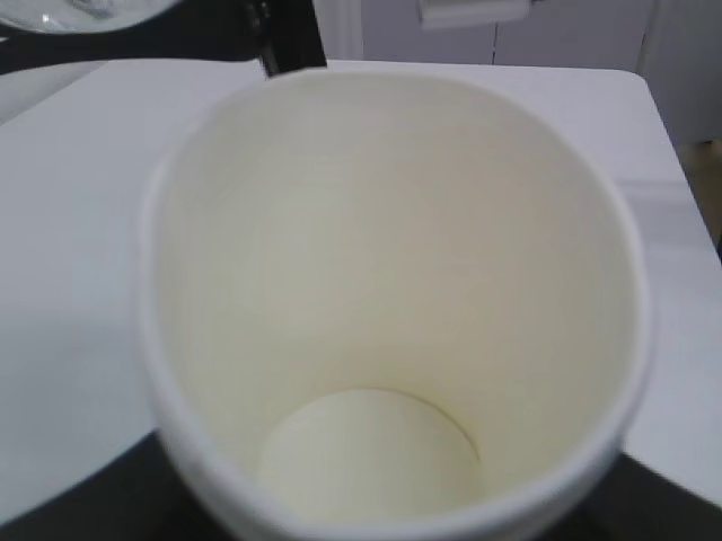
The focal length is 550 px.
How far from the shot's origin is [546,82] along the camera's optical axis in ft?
1.687

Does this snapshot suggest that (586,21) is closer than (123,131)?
No

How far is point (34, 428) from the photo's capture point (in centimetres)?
24.3

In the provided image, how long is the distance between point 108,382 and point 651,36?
57.42 inches

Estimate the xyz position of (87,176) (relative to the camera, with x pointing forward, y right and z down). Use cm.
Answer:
(41.5, -20.3, -5.6)

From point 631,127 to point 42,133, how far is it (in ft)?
1.582

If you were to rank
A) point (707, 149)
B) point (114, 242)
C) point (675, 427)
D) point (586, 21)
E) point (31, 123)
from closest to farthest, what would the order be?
1. point (675, 427)
2. point (114, 242)
3. point (31, 123)
4. point (586, 21)
5. point (707, 149)

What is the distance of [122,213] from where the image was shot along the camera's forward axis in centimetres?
37.3

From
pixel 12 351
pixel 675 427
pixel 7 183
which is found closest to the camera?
pixel 675 427

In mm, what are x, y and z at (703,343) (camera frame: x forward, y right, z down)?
(262, 160, 43)

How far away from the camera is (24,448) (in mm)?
236

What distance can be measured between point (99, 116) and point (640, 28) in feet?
4.154

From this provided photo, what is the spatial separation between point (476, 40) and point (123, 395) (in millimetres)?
1297

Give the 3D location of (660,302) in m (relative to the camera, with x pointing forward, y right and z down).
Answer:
(0.284, 0.152, 0.026)

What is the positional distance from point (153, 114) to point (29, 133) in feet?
0.335

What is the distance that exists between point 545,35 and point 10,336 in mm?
1334

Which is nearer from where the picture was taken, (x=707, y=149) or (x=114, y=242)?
(x=114, y=242)

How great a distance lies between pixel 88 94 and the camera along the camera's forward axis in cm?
54.1

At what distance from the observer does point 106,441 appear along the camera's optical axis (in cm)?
23.6

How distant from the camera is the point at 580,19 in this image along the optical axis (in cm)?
130.0

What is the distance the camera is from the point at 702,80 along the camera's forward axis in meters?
1.406

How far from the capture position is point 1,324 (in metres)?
0.295

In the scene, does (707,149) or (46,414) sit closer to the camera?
(46,414)
